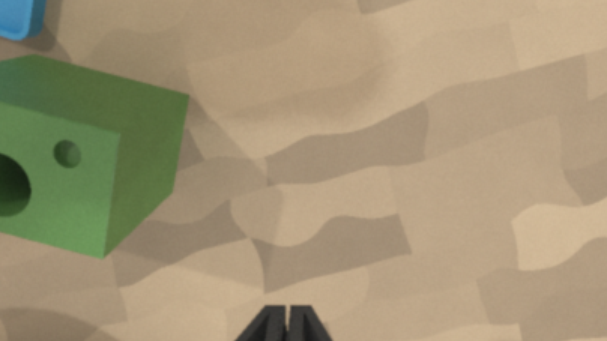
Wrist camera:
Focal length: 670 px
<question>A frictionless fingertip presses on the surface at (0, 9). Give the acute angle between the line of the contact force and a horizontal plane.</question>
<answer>90 deg</answer>
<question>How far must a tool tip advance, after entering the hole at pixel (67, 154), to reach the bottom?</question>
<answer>0.4 cm</answer>
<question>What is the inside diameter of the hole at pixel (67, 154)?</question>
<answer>0.9 cm</answer>
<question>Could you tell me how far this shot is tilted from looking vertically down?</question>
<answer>17 deg</answer>
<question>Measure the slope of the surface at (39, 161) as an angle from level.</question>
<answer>0 deg</answer>
